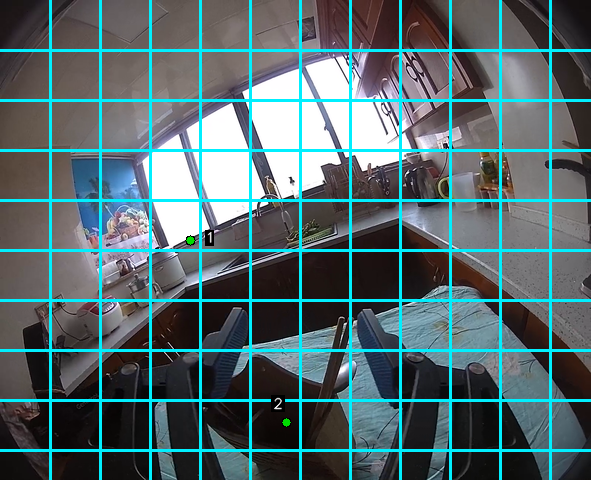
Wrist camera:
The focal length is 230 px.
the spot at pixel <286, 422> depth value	0.6 ft
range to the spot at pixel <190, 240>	6.2 ft
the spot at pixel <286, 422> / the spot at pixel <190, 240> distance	6.5 ft
